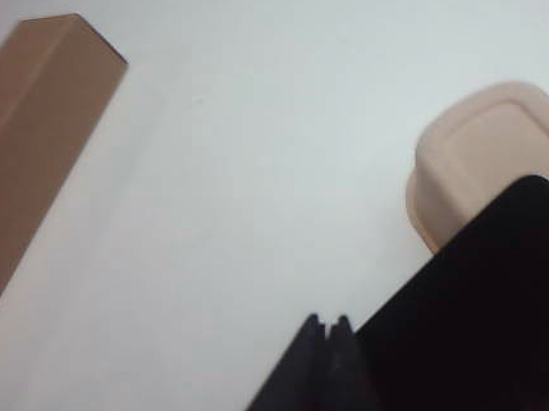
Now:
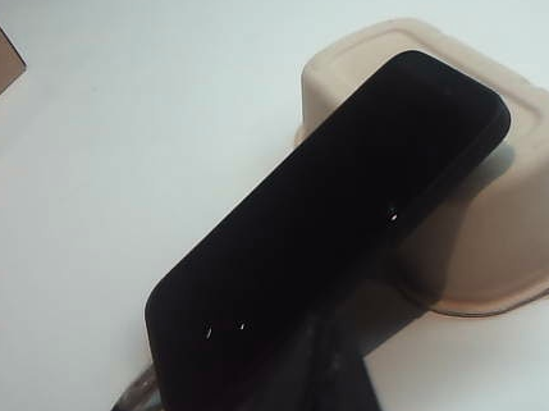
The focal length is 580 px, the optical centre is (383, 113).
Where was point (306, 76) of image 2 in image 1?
[421, 161]
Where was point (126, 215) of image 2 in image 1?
[256, 272]
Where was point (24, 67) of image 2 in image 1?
[126, 65]
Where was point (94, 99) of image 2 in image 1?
[200, 115]
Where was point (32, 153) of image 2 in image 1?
[155, 182]
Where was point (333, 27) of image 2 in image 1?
[428, 33]
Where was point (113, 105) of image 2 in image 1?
[220, 126]
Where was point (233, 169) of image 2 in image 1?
[348, 226]
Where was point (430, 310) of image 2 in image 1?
out of view
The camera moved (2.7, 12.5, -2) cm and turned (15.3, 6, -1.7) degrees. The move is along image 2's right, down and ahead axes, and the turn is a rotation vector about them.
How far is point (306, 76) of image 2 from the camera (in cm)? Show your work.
Match in image 1: (421, 161)
Lens distortion: small
With the camera's turn undone = (421, 161) rotated by (-15.3, -6, 1.7) degrees = (356, 325)
Parallax in y = 325 - 76 = 249 px
Pixels from centre = 325 - 113 = 212 px
Depth = (focal length * move down - pixels from centre * move ahead) / parallax = (580 * 12.5 - 212 * (-2)) / 249 = (7250 - (-424)) / 249 = 7674 / 249 = 30.8 cm
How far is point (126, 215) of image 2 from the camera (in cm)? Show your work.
Match in image 1: (256, 272)
Lens distortion: small
With the camera's turn undone = (256, 272) rotated by (-15.3, -6, 1.7) degrees = (162, 460)
Parallax in y = 460 - 215 = 245 px
Pixels from centre = 460 - 113 = 347 px
Depth = (focal length * move down - pixels from centre * move ahead) / parallax = (580 * 12.5 - 347 * (-2)) / 245 = (7250 - (-694)) / 245 = 7944 / 245 = 32.4 cm
